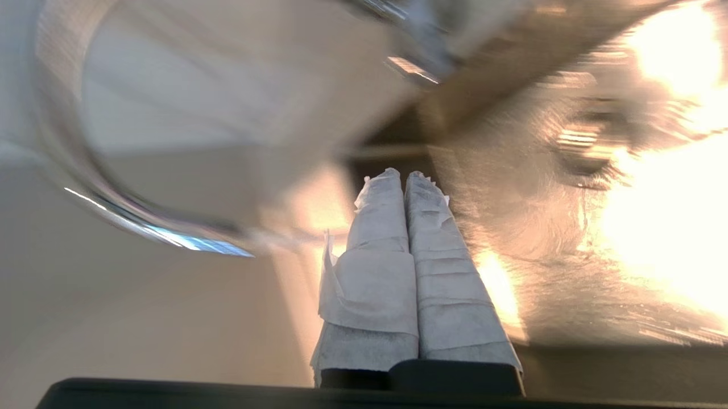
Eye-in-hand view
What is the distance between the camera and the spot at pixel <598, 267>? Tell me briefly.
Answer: Around 0.504 m.
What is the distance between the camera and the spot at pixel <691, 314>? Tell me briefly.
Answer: Around 0.425 m.
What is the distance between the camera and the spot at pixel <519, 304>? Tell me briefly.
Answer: Around 0.588 m.
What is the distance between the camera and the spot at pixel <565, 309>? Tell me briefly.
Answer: Around 0.536 m.
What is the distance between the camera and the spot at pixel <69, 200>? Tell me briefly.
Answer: Around 0.481 m.
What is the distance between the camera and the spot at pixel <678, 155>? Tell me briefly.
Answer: Around 0.429 m.
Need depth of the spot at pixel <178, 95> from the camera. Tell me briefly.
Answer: Looks like 0.459 m.
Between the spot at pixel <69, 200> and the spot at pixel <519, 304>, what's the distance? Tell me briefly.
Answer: 0.668 m
